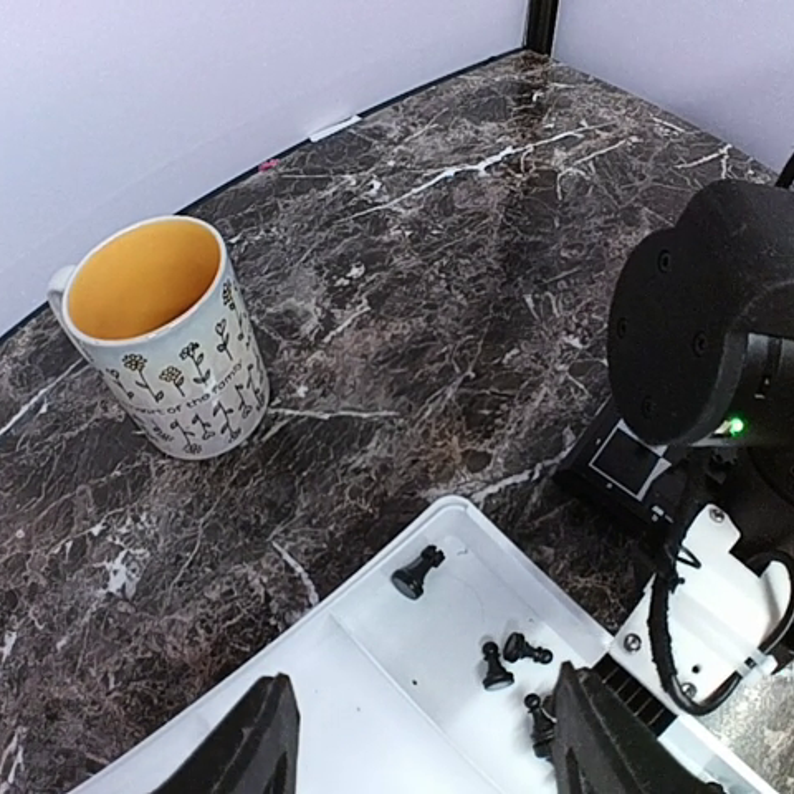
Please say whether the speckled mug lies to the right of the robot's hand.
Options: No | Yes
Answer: No
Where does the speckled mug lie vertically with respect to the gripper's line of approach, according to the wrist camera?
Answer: 1.4 centimetres up
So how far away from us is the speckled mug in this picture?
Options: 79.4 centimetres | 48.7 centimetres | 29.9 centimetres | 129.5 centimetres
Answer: 29.9 centimetres
